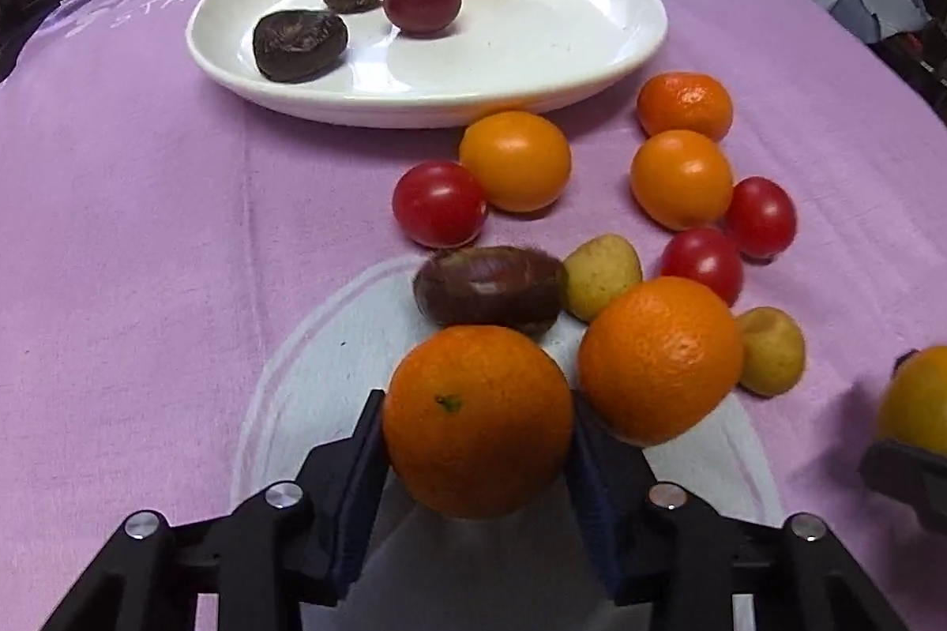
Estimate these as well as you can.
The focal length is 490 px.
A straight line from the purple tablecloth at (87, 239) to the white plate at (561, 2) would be 28.3cm long.
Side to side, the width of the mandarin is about 4.1cm.
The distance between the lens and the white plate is 25.8cm.
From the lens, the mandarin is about 9.4cm away.
